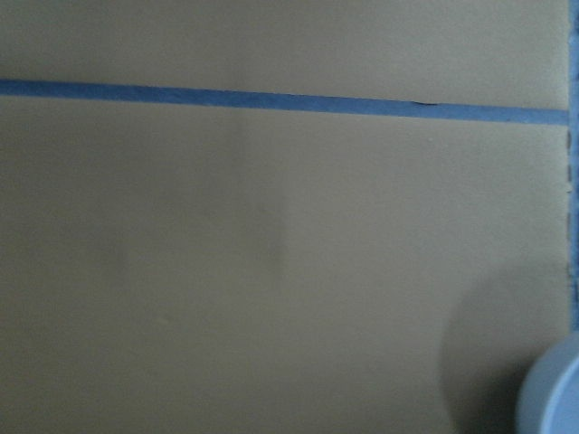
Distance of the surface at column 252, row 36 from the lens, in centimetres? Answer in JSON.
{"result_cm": 26.0}

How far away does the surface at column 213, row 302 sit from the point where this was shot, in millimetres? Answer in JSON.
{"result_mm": 255}

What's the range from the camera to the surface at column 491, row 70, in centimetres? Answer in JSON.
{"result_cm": 26.6}

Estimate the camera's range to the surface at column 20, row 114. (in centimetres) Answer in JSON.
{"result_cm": 25.3}

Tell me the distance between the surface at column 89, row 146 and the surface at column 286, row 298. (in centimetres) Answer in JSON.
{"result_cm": 15.1}

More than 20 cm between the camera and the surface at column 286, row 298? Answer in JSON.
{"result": true}

